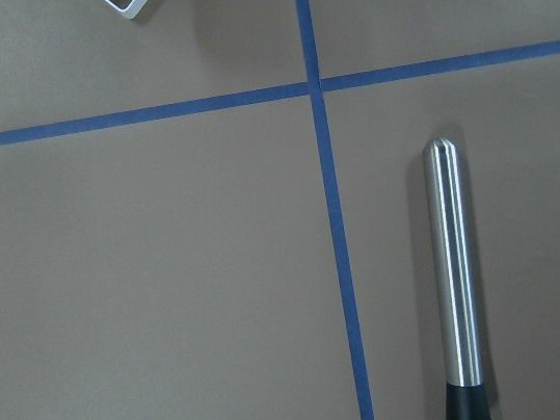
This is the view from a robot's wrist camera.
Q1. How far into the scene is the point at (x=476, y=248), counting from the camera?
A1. ~0.353 metres

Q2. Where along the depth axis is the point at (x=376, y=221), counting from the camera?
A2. ~0.356 metres

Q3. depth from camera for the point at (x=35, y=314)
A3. ~0.369 metres

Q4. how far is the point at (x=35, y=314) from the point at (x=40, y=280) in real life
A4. ~0.026 metres

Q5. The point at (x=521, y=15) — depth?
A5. ~0.351 metres

